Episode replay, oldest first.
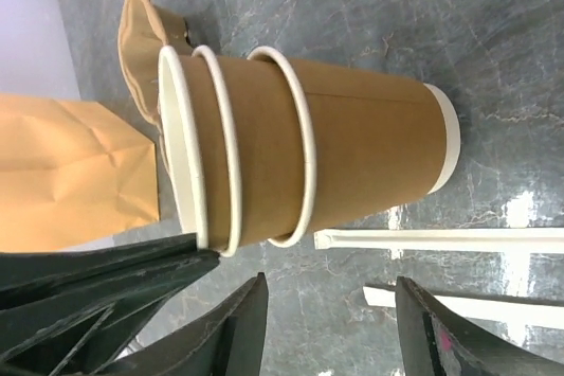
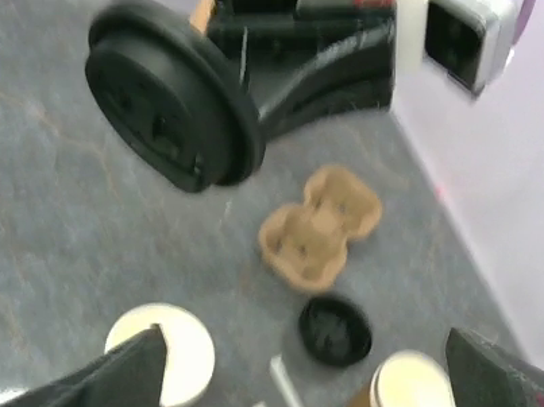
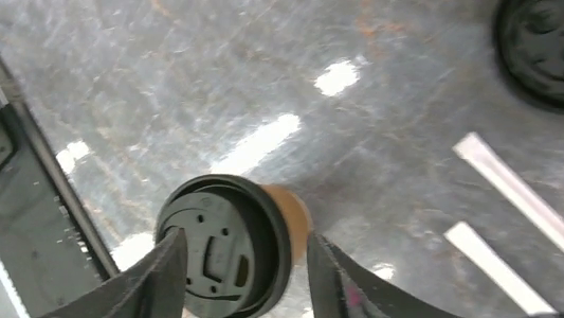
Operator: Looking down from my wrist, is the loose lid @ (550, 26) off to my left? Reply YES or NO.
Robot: NO
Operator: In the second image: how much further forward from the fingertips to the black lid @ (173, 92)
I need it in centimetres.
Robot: approx. 9.1 centimetres
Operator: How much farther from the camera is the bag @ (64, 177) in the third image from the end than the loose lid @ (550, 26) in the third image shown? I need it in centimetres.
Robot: 21.6 centimetres
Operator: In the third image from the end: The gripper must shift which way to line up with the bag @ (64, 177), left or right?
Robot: left
